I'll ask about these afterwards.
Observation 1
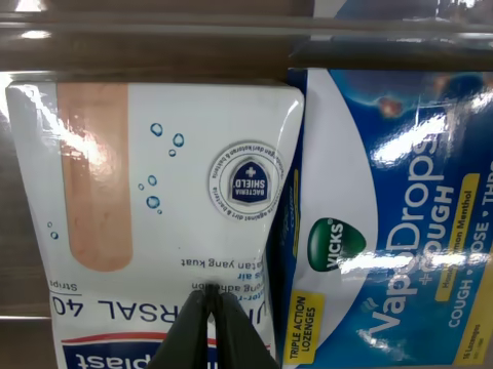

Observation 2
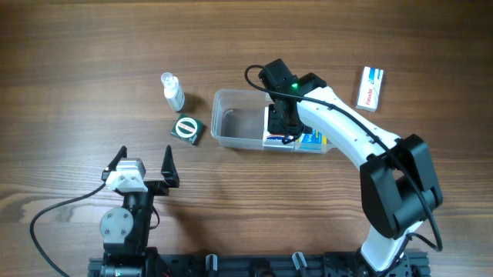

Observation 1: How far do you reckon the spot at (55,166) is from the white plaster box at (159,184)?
around 2.8 centimeters

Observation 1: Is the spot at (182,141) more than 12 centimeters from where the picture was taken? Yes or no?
no

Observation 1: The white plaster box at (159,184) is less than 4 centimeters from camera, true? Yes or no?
no

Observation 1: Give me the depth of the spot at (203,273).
around 9.5 centimeters

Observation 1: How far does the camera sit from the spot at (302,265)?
around 10.9 centimeters

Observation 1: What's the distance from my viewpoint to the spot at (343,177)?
around 10.1 centimeters

